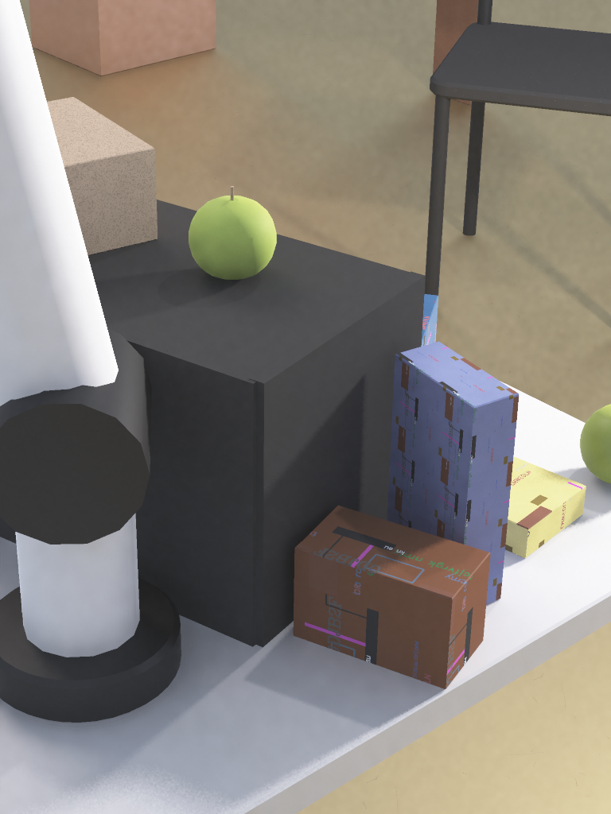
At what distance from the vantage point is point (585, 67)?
122.82 inches

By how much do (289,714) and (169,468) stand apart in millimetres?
185

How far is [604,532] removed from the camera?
1.298 m

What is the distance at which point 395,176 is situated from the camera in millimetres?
3867

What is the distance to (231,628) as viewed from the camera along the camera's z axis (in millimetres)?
1169

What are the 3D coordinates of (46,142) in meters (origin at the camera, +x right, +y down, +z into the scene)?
(-0.147, -0.150, 0.945)

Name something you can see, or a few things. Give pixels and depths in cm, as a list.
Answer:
- box (391, 595): 111.4 cm

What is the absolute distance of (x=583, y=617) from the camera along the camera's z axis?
121.3 centimetres

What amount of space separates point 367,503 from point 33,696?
0.969 feet

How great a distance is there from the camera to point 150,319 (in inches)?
44.84

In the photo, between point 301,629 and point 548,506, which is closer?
point 301,629

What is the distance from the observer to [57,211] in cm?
96.0

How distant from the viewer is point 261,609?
1.149 meters

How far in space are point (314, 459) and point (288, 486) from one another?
0.032m

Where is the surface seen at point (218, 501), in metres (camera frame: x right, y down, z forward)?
(-0.059, 0.064, 1.124)

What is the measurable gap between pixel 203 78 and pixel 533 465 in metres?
3.307

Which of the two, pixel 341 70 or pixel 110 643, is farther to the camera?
pixel 341 70
